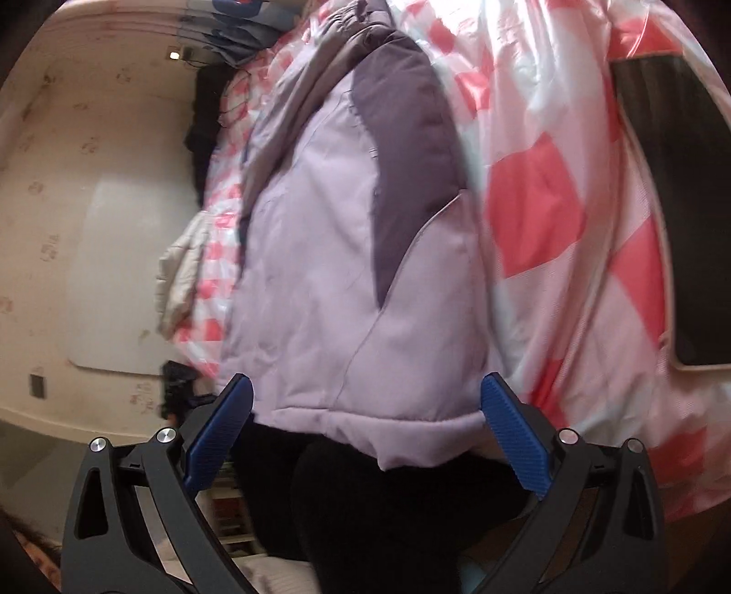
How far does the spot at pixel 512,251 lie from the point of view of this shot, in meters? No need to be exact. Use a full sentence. In this image, the depth of the spot at pixel 512,251 is roughly 0.13 m.
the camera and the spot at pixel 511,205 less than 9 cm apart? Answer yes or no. no
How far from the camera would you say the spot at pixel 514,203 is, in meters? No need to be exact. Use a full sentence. From the viewpoint of this photo, the spot at pixel 514,203 is 0.13 m away.
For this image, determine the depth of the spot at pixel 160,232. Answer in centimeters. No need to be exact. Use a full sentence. The spot at pixel 160,232 appears at a camera distance of 90 cm.
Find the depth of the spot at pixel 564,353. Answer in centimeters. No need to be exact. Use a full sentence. The camera sees the spot at pixel 564,353 at a depth of 11 cm.
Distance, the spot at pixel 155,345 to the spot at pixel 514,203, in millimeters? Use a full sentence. Going straight from the spot at pixel 155,345 to the spot at pixel 514,203 covers 1136 mm.
